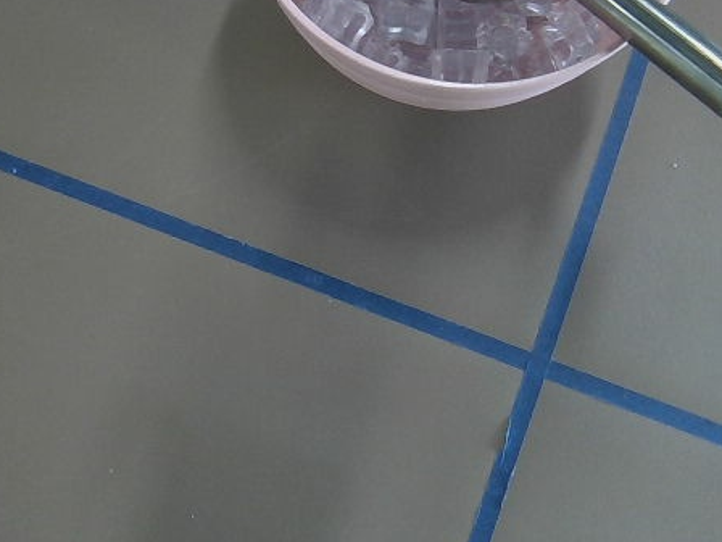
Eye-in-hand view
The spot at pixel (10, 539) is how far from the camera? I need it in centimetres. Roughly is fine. 35 cm.
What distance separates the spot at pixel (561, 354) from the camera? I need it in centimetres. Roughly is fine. 38 cm.
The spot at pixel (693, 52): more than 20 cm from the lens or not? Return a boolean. True
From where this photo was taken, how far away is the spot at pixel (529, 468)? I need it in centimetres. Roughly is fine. 37 cm.
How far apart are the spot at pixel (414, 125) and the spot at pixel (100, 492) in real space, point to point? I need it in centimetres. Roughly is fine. 24 cm.
